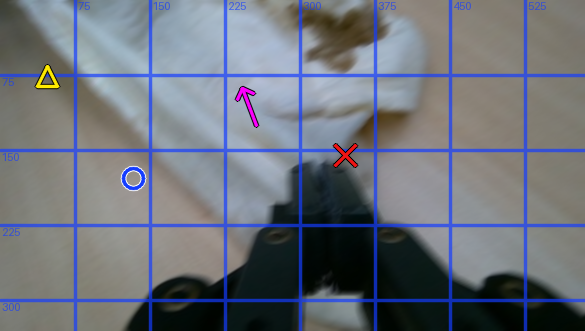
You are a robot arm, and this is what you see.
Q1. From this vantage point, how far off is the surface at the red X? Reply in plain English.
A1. Depth: 15.3 centimeters.

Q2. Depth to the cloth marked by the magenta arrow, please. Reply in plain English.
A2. That's 18.0 centimeters.

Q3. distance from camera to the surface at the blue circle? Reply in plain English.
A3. 16.3 centimeters, roughly.

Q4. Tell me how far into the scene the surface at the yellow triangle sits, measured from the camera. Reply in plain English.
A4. 20.5 centimeters from the camera.

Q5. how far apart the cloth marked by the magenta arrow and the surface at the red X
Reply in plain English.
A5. Roughly 7.5 centimeters.

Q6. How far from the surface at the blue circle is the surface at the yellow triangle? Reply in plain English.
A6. I get 11.5 centimeters.

